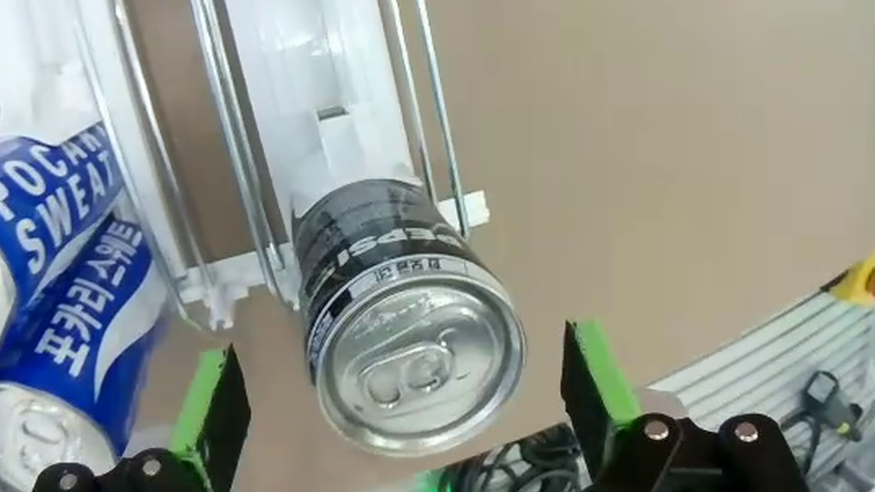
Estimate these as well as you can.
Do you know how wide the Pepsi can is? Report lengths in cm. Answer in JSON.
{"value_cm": 5.0}
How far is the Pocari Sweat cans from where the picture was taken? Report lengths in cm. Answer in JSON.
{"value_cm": 12.6}
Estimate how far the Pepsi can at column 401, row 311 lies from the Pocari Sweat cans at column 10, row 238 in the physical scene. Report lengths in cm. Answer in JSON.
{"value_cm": 9.9}
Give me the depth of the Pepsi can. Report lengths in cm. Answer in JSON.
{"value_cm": 13.6}
